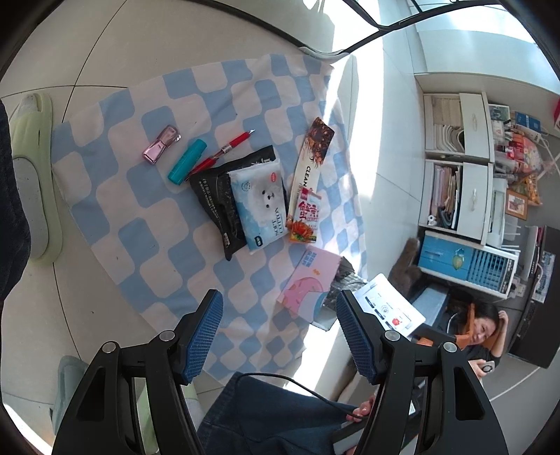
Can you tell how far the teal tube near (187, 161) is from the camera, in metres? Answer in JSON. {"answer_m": 0.259}
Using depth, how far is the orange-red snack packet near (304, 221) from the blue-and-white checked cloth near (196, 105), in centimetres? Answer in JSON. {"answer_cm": 28.5}
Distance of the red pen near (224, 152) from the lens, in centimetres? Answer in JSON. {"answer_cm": 29.7}
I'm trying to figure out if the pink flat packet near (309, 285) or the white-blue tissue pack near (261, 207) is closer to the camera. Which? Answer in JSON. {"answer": "white-blue tissue pack"}
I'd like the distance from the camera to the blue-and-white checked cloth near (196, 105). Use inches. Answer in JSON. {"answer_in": 10.1}
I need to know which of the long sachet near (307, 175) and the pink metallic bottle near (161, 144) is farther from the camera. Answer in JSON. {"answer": "long sachet"}
